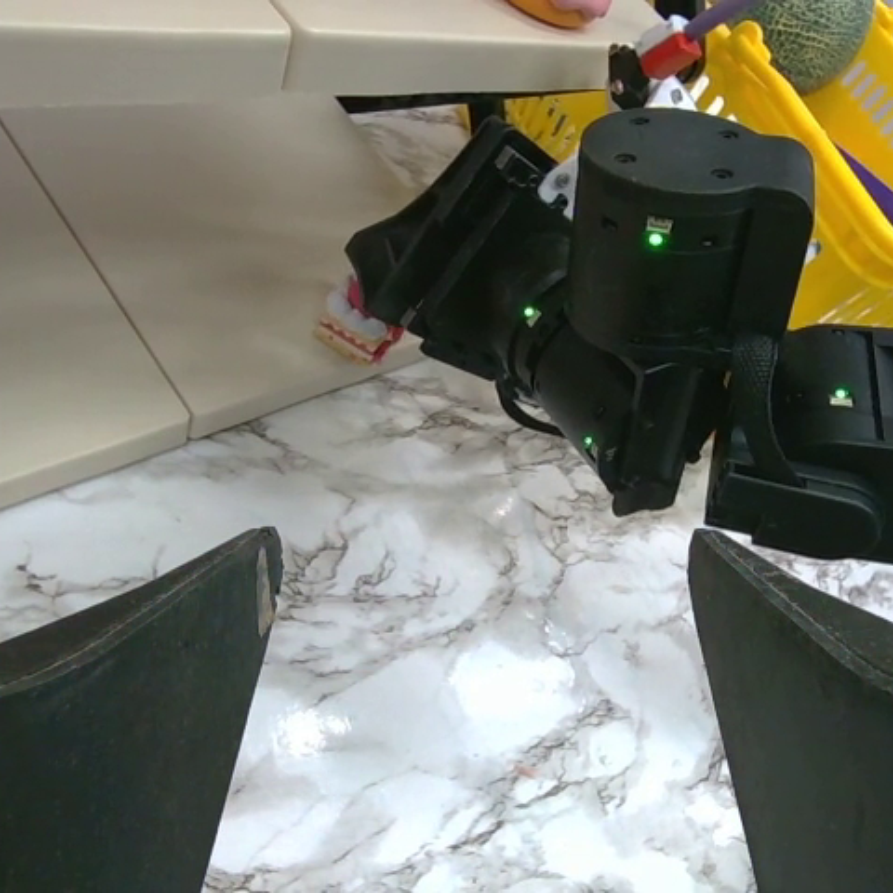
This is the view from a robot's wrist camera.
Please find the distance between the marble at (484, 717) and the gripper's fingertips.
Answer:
Around 26.1 cm
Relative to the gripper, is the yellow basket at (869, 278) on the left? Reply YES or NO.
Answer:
NO
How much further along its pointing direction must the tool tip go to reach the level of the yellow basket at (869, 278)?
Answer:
Around 20.9 cm
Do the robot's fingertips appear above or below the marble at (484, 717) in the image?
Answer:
Above
